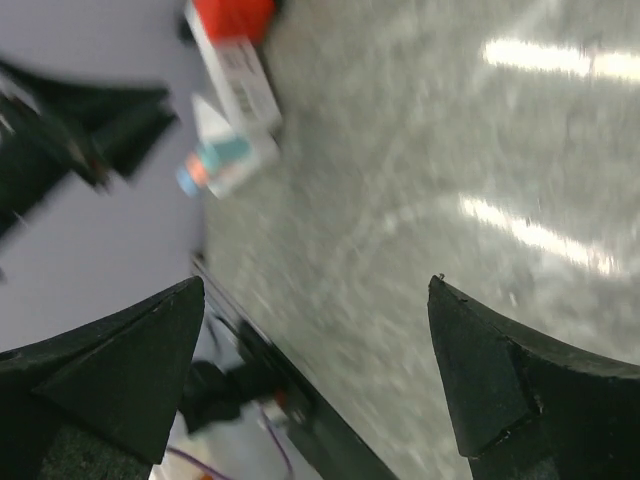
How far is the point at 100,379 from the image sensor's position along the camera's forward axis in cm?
8.3

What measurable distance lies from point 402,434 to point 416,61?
349 millimetres

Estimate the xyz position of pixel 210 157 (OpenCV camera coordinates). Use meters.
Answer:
(-0.133, -0.092, 0.447)

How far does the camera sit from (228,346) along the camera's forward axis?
708 mm

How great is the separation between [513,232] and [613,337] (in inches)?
3.35

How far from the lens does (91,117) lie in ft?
0.988

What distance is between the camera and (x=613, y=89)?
8.33 inches

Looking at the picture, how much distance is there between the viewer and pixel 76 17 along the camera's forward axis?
502 millimetres

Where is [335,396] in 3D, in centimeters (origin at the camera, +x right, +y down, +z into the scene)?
(1.0, 19.3, 47.8)

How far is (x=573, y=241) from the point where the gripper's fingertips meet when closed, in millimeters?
183

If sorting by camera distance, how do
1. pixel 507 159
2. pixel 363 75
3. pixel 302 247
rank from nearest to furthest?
pixel 507 159
pixel 363 75
pixel 302 247

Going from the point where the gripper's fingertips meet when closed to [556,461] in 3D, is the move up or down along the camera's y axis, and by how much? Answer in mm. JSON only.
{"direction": "down", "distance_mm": 20}

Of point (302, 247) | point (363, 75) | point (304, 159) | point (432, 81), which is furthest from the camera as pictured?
point (302, 247)

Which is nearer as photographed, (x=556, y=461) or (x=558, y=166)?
(x=556, y=461)

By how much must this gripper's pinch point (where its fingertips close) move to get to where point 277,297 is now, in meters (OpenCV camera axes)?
(-0.064, 0.064, 0.394)

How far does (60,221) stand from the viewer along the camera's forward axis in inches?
23.41

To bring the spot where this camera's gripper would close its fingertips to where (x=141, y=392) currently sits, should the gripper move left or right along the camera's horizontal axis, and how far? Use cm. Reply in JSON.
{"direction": "left", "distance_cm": 4.3}

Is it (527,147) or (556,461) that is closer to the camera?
(556,461)

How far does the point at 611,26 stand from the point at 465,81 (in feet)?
0.286

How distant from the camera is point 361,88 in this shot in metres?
0.353

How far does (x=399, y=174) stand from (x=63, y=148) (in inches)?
10.33

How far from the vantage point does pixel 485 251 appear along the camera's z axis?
0.288 metres

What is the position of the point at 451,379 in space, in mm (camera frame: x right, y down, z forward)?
(37, 43, 118)

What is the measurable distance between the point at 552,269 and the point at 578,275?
0.050 feet

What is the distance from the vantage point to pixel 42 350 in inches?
3.11

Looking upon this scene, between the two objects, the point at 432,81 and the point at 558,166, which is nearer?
the point at 558,166

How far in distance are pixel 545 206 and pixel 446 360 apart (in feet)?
0.566
